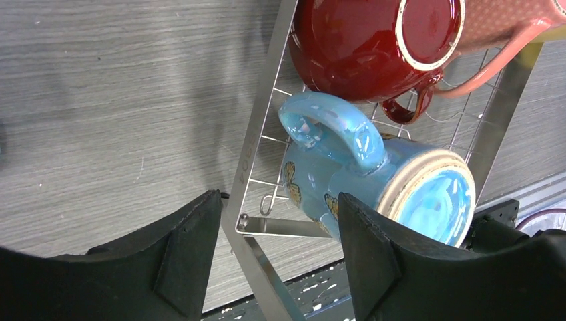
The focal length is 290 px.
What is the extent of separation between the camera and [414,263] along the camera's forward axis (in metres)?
0.06

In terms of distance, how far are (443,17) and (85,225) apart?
306 mm

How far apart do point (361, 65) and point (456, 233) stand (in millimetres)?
119

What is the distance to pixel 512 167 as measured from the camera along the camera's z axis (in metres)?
0.48

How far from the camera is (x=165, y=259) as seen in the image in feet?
0.26

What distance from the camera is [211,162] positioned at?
0.27 m

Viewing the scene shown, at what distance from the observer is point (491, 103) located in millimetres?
335

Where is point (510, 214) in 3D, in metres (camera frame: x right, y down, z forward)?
(0.404, 0.092, 0.505)

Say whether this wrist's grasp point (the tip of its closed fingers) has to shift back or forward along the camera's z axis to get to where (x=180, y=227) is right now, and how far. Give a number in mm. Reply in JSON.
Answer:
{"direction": "back", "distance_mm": 55}

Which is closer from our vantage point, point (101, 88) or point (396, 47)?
point (396, 47)

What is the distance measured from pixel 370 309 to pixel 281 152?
21.3 centimetres

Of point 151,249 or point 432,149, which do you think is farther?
point 432,149

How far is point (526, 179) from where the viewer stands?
51.2 centimetres

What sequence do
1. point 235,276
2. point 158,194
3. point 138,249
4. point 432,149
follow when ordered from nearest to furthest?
point 138,249, point 432,149, point 158,194, point 235,276

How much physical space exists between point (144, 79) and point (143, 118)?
31mm

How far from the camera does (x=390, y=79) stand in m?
0.18

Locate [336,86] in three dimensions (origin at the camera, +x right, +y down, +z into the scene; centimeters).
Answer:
(3.9, -5.4, 20.6)

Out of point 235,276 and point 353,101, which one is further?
point 235,276

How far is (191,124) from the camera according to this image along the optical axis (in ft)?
0.83

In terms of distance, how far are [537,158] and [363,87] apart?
50.6cm

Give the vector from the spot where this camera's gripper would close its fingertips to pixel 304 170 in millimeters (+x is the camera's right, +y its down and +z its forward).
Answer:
(18, -11, 64)

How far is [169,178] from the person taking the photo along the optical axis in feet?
0.85

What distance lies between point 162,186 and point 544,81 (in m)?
0.57

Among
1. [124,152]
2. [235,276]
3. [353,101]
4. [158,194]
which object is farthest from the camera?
[235,276]

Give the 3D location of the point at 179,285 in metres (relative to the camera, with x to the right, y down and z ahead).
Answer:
(-0.033, 0.039, 0.091)

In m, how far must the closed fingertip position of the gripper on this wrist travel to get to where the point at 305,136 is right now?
0.07

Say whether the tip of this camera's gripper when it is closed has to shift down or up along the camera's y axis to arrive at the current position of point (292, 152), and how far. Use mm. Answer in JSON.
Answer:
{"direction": "up", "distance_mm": 26}
